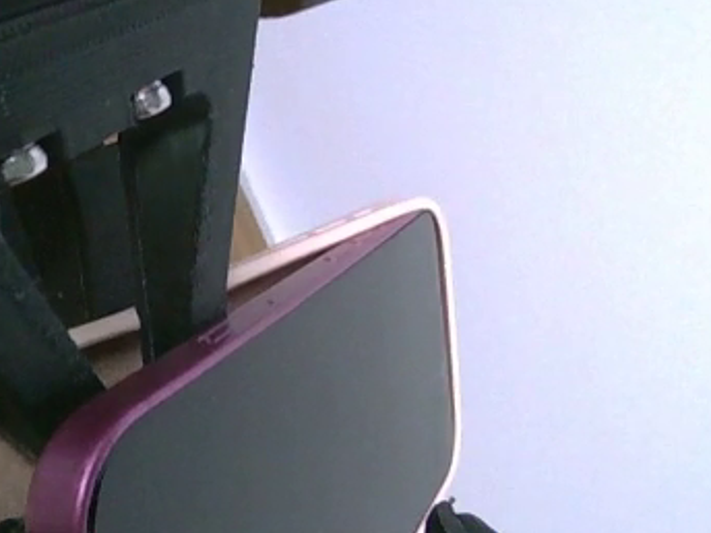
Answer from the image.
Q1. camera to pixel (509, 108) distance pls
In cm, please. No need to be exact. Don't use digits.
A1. Fifty-one centimetres

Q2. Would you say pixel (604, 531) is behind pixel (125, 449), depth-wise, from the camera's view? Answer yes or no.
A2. Yes

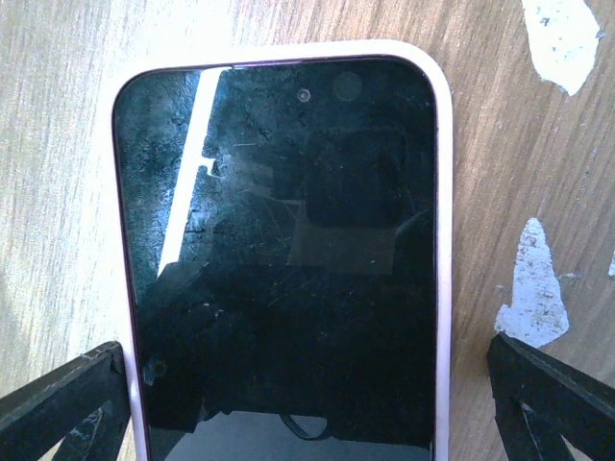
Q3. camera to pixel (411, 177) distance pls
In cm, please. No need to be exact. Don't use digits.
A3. Nine centimetres

